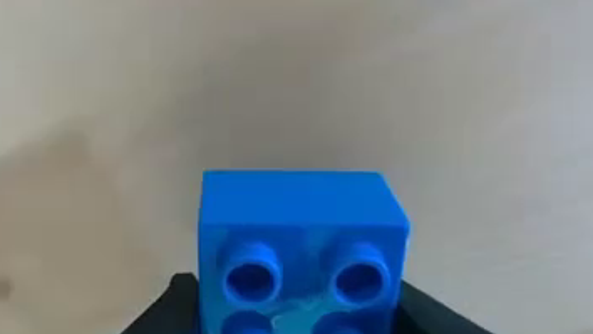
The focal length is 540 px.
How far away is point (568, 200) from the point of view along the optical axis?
12.9cm

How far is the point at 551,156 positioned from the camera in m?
0.124

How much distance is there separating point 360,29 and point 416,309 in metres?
0.056

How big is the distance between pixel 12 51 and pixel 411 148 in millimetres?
87

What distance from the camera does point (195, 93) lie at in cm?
11.5

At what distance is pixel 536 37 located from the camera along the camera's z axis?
11.4cm

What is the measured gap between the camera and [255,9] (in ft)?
0.357

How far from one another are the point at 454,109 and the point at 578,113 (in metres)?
0.026

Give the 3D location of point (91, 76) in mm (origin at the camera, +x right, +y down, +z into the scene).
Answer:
(-43, -19, 112)

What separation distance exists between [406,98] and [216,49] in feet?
0.133

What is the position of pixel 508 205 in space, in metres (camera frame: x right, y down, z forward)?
(0.047, 0.009, 0.129)

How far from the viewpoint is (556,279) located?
137mm

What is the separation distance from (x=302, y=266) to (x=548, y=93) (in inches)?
2.73

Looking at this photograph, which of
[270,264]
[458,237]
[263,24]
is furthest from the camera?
[458,237]

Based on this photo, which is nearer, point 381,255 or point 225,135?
point 381,255

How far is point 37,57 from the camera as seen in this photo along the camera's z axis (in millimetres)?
110

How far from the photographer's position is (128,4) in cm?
10.7

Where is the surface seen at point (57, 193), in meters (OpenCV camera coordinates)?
(-0.056, 0.006, 0.122)

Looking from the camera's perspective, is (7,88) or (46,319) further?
(46,319)

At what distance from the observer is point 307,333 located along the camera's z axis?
0.086 m

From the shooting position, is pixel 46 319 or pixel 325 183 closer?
pixel 325 183

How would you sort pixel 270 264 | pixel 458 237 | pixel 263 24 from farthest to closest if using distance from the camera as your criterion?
pixel 458 237
pixel 263 24
pixel 270 264
